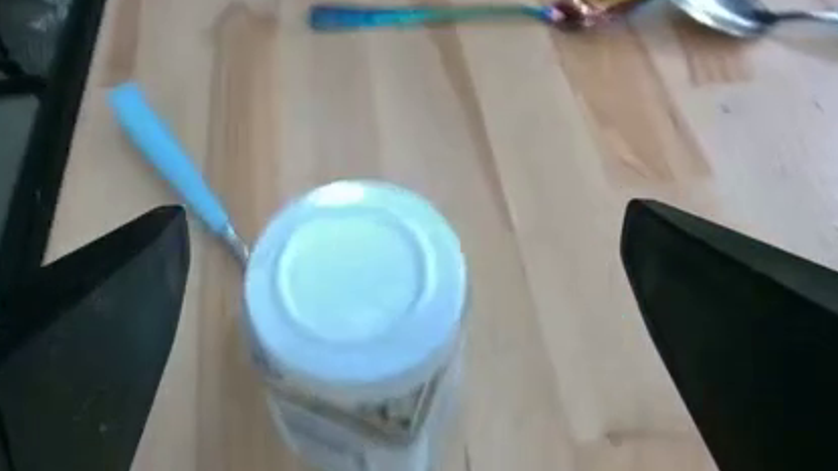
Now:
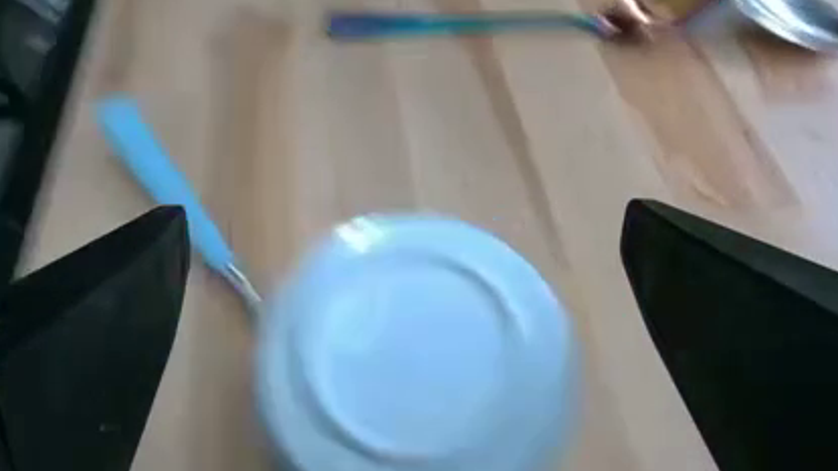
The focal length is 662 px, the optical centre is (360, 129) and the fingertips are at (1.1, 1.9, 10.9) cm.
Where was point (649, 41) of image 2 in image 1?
[588, 30]
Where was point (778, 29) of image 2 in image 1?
[705, 18]
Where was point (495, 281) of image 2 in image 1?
[424, 239]
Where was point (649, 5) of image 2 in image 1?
out of view
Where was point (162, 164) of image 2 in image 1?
[166, 144]
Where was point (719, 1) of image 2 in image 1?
out of view
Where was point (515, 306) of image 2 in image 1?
[436, 261]
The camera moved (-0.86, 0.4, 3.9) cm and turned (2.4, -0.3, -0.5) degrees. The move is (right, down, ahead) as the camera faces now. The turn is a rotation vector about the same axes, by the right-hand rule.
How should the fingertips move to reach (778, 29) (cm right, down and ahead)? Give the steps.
Match in image 1: (705, 18)
Lens distortion: small
With the camera's turn undone = (705, 18) rotated by (-2.4, 0.3, 0.5) degrees = (708, 49)
Disparity in x = 708 − 778 = -70 px
Pixels from centre = 708 − 360 = 348 px
Depth = (focal length × move right − pixels from centre × move ahead) / disparity = (662 × (-0.86) − 348 × 3.9) / (-70) = (-569.32 − 1357.2) / (-70) = -1926.52 / (-70) = 27.5 cm
Right of the camera ≈ 17.6 cm
Down from the camera ≈ -4.2 cm
Offset = (right, down, depth) − fingertips = (17.6, -4.2, 27.5) − (1.1, 1.9, 10.9) = (16.5, -6.1, 16.6) cm
Is that point where the fingertips would close? no
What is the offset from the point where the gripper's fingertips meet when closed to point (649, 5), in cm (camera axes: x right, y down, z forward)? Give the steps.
Match in image 1: out of view, so can't triangulate
Depth ≈ 29.0 cm
Right of the camera ≈ 12.8 cm
Down from the camera ≈ -5.5 cm
Offset = (right, down, depth) − fingertips = (12.8, -5.5, 29.0) − (1.1, 1.9, 10.9) = (11.7, -7.4, 18.1) cm
Is that point where the fingertips would close? no
